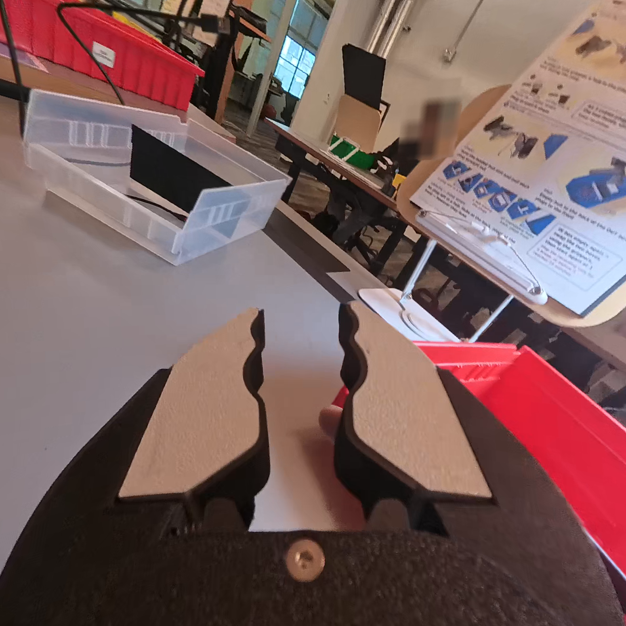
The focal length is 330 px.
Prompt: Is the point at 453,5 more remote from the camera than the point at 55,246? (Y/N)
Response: Y

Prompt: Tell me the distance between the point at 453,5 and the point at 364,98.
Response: 361.7 centimetres

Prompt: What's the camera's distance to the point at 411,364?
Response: 9.5 centimetres

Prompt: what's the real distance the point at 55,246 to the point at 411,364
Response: 37.8 centimetres

